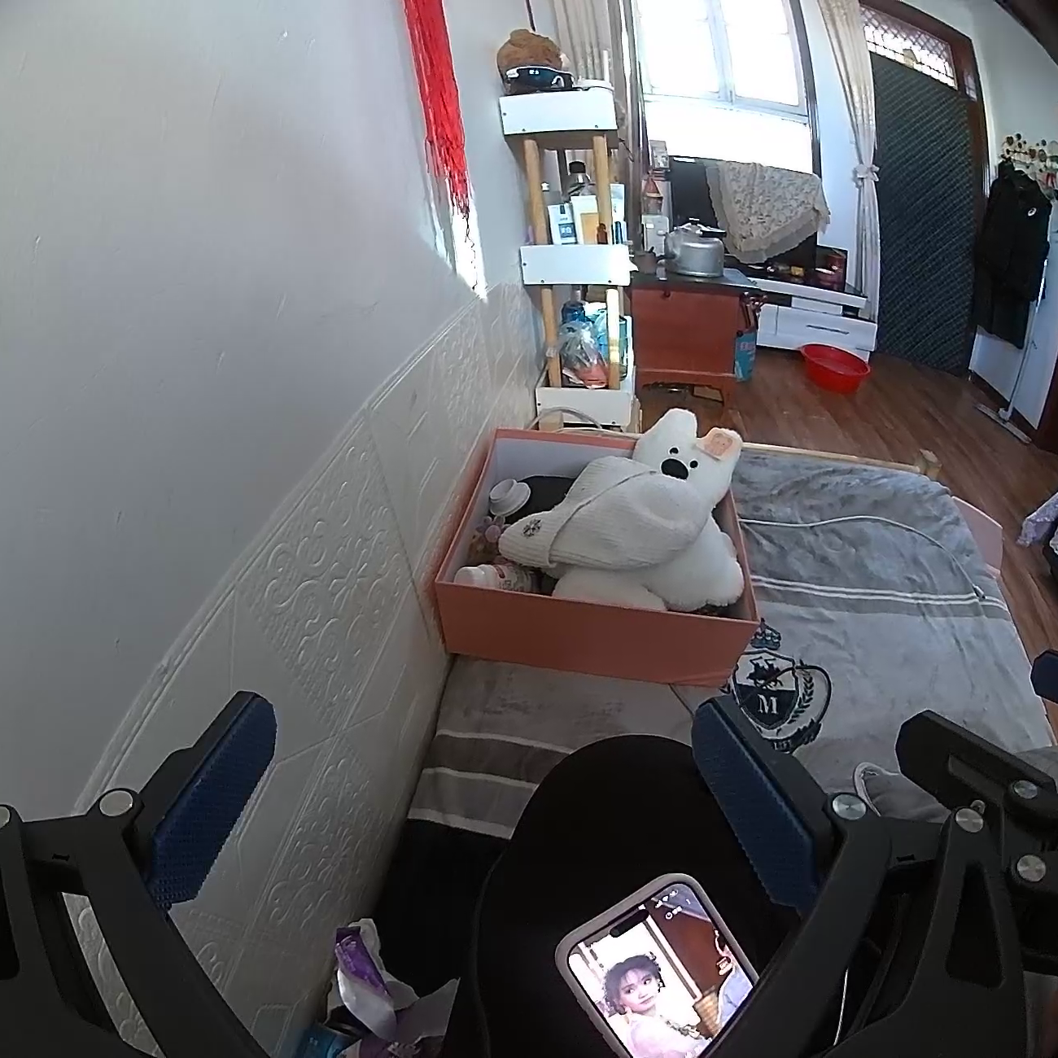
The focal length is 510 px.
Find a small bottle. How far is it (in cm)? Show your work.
Position in the image: (507, 578)
Edges: (457, 571), (536, 580)
Size in pixels = sqrt((536 - 457)^2 + (580 - 571)^2) = 80 px
Real size ≈ 8.8 cm
Distance from the camera = focal length * real size / size in pixels = 510 * 8.8 / 80 = 56.1 cm
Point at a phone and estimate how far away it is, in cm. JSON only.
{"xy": [661, 964], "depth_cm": 15.8}
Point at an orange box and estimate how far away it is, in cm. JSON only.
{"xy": [484, 622], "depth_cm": 52.7}
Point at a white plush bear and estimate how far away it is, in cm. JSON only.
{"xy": [633, 534], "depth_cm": 46.5}
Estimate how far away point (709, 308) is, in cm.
149.6
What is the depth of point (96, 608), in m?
0.163
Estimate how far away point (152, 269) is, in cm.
16.5
